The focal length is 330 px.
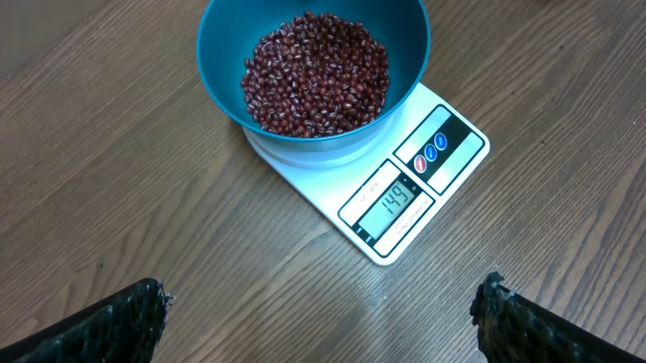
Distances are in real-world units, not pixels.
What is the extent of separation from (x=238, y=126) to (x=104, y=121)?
0.476 ft

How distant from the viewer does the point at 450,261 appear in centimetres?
27.9

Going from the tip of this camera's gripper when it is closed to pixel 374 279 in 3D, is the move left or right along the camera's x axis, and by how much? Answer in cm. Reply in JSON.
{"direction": "right", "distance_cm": 4.4}

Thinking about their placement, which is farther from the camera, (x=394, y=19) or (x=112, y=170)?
(x=112, y=170)

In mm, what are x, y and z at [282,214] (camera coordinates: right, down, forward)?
(-38, 29, 300)

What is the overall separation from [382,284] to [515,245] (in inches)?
4.71

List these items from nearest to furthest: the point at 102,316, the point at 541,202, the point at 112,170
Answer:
1. the point at 102,316
2. the point at 541,202
3. the point at 112,170

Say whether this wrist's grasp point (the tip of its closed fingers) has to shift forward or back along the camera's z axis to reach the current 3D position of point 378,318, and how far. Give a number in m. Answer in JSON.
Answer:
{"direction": "forward", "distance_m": 0.174}

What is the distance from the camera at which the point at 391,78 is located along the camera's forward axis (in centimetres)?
28.1

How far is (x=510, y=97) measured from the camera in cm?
32.1

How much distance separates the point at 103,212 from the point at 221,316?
0.505 feet

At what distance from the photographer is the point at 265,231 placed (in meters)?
0.296

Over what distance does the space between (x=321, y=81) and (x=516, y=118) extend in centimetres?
19.3

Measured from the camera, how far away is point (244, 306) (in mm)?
278

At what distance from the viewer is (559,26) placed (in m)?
0.341

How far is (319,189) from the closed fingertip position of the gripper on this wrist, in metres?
0.189

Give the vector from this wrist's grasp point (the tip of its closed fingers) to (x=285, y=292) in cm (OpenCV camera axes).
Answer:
(-3.2, 6.0, 18.4)

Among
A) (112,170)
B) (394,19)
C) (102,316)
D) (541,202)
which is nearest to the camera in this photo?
(102,316)

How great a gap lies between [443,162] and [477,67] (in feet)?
0.401

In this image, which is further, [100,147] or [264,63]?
[100,147]

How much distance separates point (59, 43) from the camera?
0.375 metres

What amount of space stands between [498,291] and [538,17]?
1.236ft

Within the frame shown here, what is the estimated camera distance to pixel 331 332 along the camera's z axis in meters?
0.268

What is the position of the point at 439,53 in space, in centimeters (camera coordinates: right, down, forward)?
(12.0, -13.4, 34.0)

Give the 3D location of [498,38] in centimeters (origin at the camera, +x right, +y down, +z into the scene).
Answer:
(18.3, -15.1, 34.1)

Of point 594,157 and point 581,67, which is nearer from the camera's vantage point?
point 594,157

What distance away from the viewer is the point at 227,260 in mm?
290
